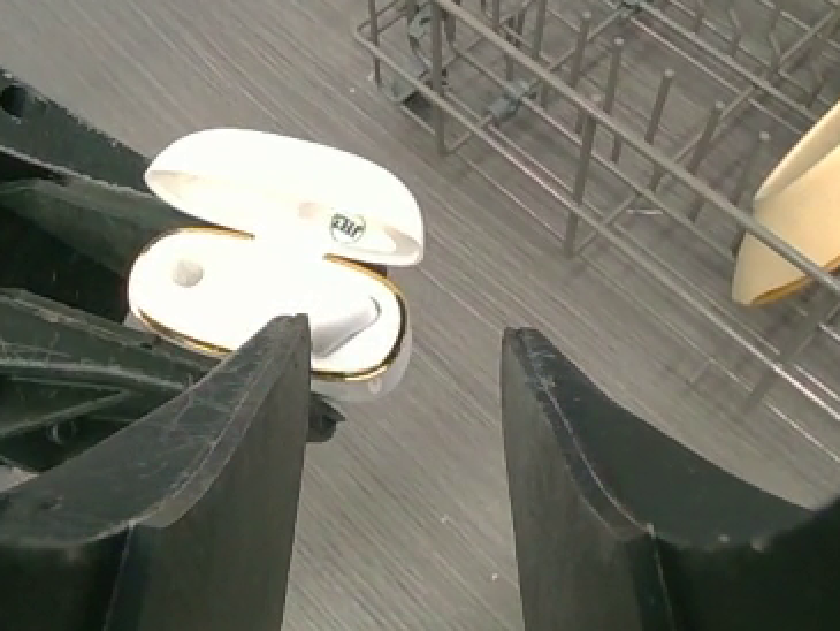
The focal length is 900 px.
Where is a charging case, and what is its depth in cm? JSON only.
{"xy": [309, 219], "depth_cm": 16.4}
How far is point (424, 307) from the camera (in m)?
0.476
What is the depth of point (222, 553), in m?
0.086
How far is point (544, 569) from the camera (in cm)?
9.8
